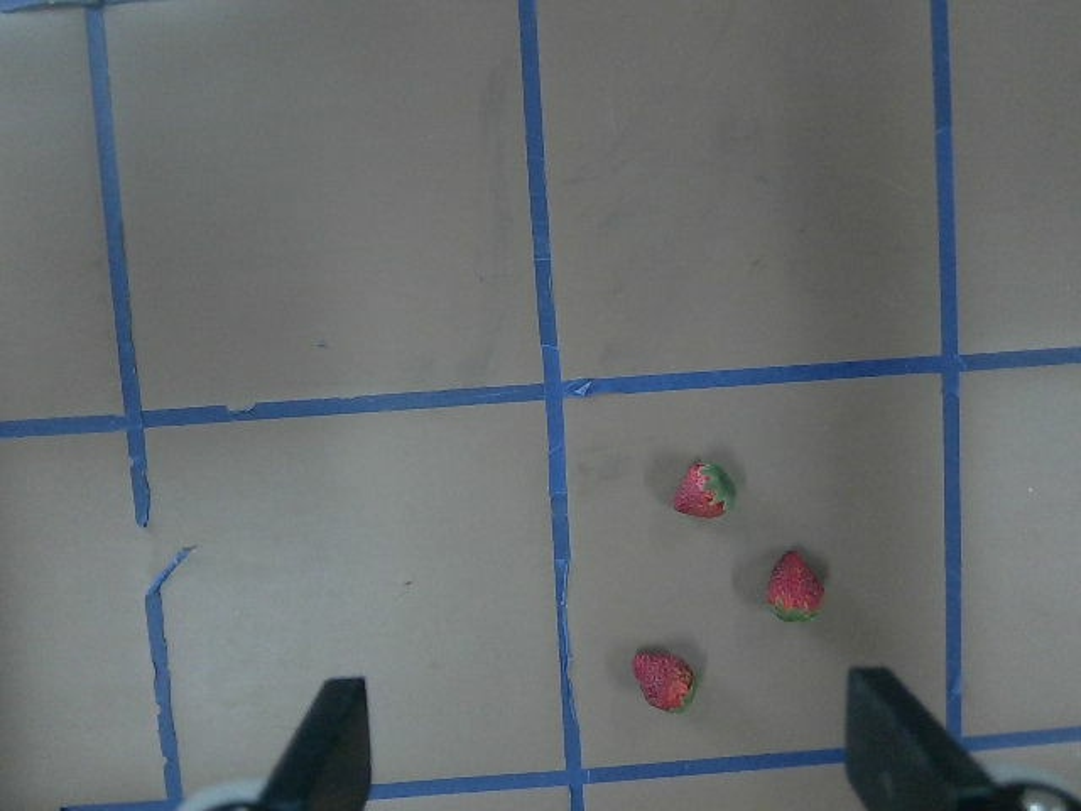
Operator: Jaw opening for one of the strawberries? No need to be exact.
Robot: ~3 centimetres
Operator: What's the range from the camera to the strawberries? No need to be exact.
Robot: ~44 centimetres
